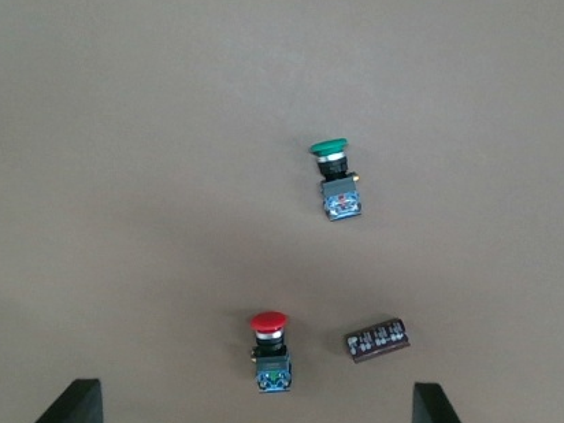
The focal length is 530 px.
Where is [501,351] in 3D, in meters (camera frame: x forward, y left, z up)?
(0.565, -0.237, -0.151)

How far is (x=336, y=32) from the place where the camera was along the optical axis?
1.755ft

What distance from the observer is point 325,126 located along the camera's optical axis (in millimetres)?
547

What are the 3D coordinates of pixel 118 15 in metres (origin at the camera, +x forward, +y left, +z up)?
(0.544, 0.168, 0.201)

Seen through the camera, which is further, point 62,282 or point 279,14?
point 62,282

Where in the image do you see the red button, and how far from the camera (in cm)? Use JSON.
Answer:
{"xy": [271, 352], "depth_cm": 54.9}

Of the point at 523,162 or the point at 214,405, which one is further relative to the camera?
the point at 214,405

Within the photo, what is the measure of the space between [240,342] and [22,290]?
0.244 metres

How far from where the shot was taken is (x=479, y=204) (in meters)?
0.548

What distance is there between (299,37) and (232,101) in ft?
0.311

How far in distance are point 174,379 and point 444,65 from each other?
17.39 inches

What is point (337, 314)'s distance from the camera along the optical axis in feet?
1.867

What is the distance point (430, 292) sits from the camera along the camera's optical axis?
1.842 ft

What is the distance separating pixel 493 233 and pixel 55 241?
0.467 metres

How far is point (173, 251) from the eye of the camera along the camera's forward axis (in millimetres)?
570

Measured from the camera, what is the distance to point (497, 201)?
1.795ft

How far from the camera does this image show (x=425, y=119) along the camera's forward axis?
0.541 metres
